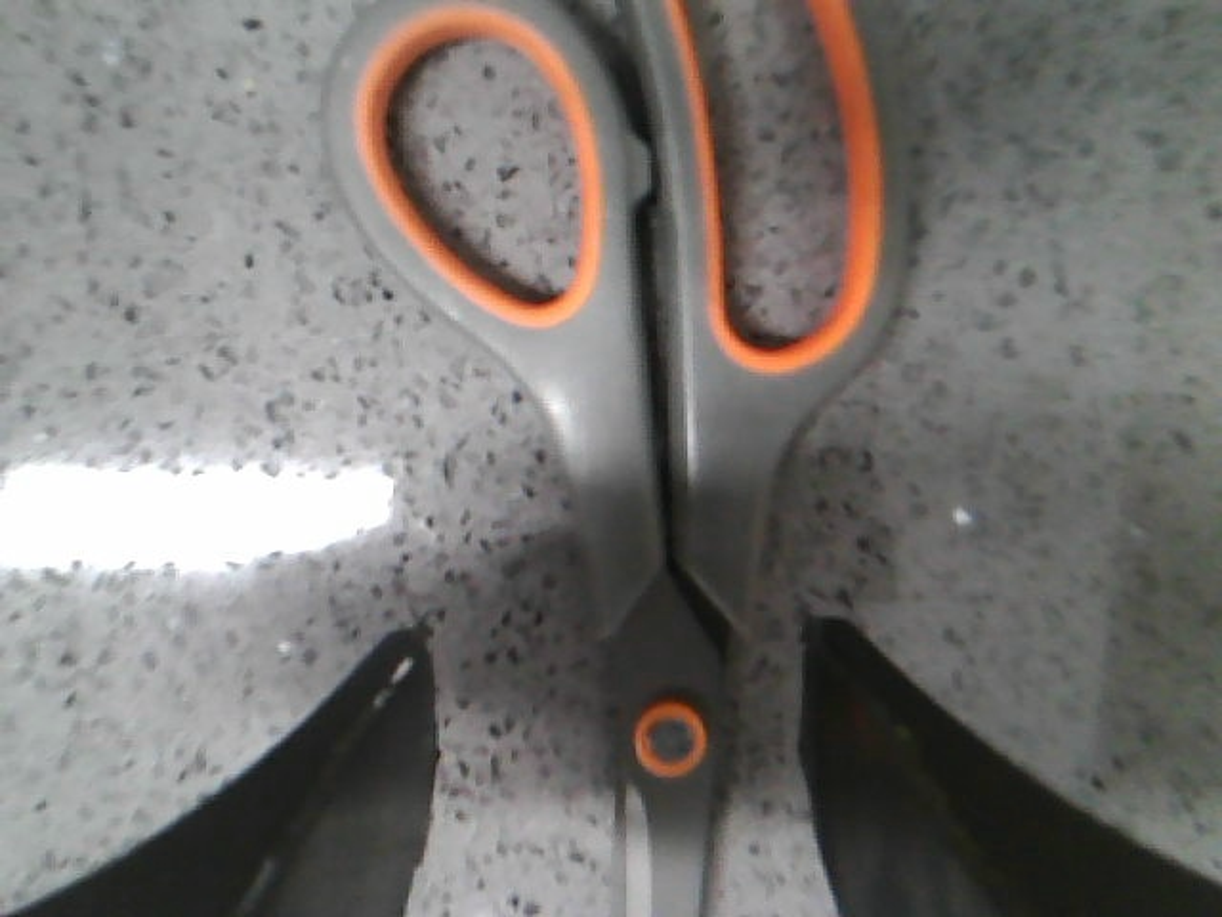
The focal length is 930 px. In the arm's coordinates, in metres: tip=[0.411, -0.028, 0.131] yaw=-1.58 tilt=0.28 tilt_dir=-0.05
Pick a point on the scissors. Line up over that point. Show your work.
Scissors: pixel (676, 434)
Spot straight below the gripper: (621, 652)
Error right in the picture ~ 0.009 m
Error up in the picture ~ 0.031 m
Picture right, in the arm's axes = (cos(yaw), sin(yaw)) = (cos(-1.58), sin(-1.58)) = (-0.009, -1.000)
Picture up, in the arm's axes = (-sin(yaw), cos(yaw)) = (1.000, -0.009)
Move = error right * picture right + error up * picture up = 0.009 * (-0.009, -1.000) + 0.031 * (1.000, -0.009) = (0.031, -0.009) m
Target = tip + move = (0.411, -0.028) + (0.031, -0.009) = (0.442, -0.037) m
Distance to move = sqrt(0.031**2 + (-0.009)**2) = 0.032 m
Already lined up (within 0.02 m)? 0.032 >= 0.02, so no
